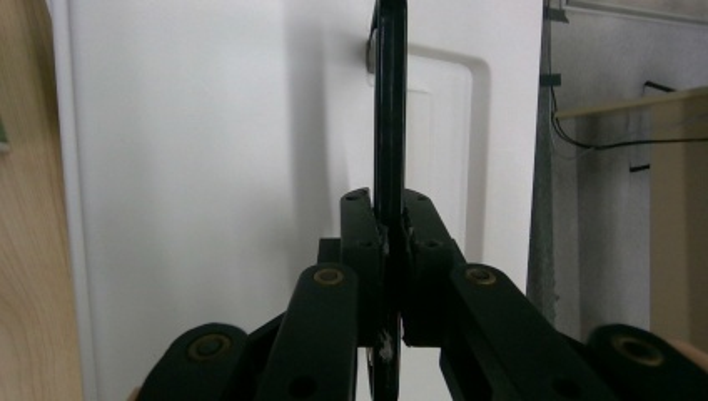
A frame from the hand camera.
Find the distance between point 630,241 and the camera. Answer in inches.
I'd estimate 64.8 in.
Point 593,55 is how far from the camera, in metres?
Roughly 1.449 m from the viewpoint.
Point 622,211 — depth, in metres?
Looks like 1.599 m.
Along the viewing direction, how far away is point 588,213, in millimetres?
Approximately 1496 mm.
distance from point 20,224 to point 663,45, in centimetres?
It comes to 227.3 cm.
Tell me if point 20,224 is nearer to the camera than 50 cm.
yes
